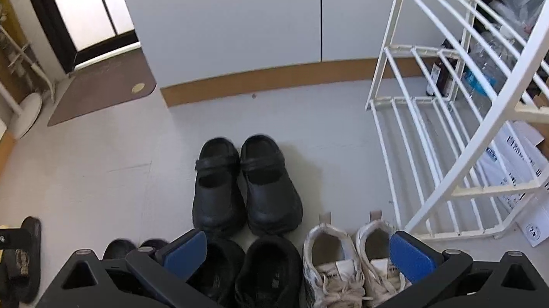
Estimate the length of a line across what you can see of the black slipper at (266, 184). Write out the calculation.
Real span ≈ 9.1 cm
Edges: (247, 187), (291, 182)
Span in the image = √((291 - 247)² + (187 - 182)²) = 44 px
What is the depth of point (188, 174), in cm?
68.5
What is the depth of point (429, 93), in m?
0.82
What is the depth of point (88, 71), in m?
1.07
